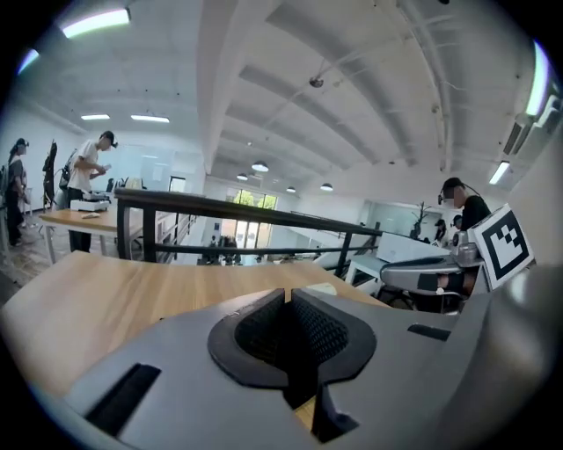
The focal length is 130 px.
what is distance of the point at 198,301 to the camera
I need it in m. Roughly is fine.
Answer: 0.3m.
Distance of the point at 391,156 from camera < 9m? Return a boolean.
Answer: True
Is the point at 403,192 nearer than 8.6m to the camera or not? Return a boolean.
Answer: True
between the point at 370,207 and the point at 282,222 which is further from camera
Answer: The point at 370,207.
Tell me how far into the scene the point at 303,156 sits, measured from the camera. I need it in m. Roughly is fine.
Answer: 5.4m.
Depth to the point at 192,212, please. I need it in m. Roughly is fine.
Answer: 0.5m.
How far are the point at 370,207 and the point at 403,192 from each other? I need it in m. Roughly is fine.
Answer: 2.0m.
